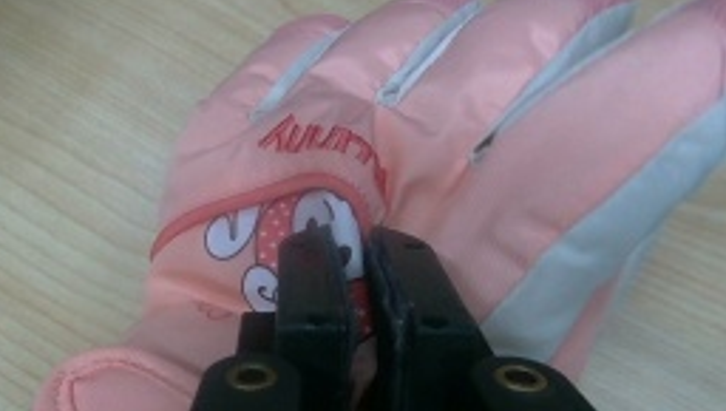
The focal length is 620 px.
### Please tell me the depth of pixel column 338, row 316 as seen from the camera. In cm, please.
7.9 centimeters

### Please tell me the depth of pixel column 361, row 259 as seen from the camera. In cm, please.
11.1 centimeters

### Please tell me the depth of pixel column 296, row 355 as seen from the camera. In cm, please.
7.7 centimeters

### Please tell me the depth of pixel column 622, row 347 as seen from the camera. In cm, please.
18.1 centimeters

